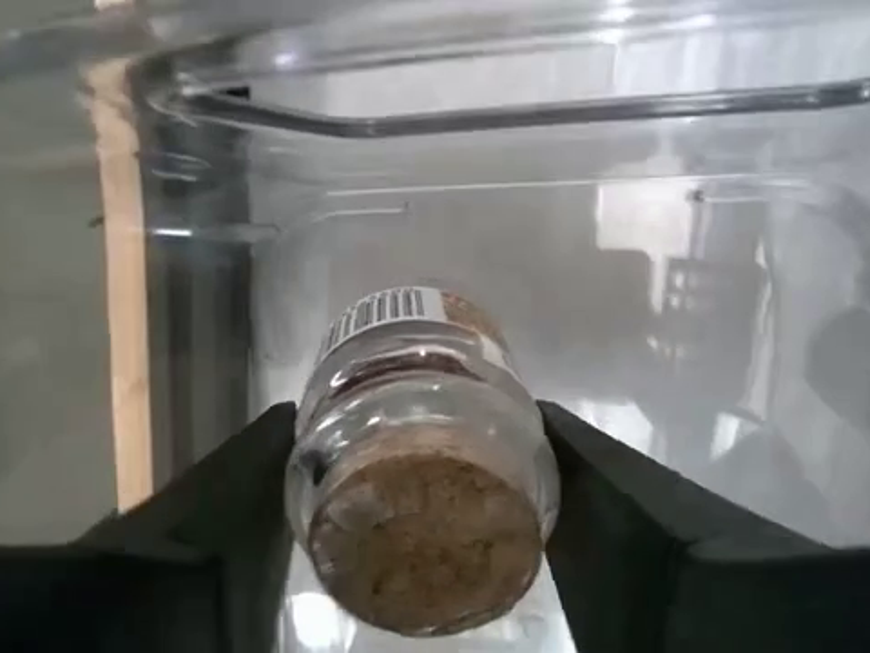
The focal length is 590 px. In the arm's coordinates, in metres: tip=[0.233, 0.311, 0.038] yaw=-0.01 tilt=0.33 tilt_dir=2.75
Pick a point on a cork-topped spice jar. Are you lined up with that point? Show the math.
Cork-topped spice jar: at (423, 472)
Spot straight below the gripper: (415, 434)
Offset right in the image: about 0.009 m
Offset up in the image: about 0.012 m (measured parallel to the ground, though from here the point appears below the landing spot)
Image right, in the arm's axes = (cos(yaw), sin(yaw)) = (cos(-0.01), sin(-0.01)) = (1.000, -0.010)
Image up, in the arm's axes = (-sin(yaw), cos(yaw)) = (0.010, 1.000)
Move = offset right * image right + offset up * image up = 0.009 * (1.000, -0.010) + 0.012 * (0.010, 1.000) = (0.009, 0.012) m
Goal = tip + move = (0.233, 0.311) + (0.009, 0.012) = (0.242, 0.323) m
Distance to move = sqrt(0.009^2 + 0.012^2) = 0.015 m
Lined up (within 0.02 m)? 0.015 < 0.02, so yes
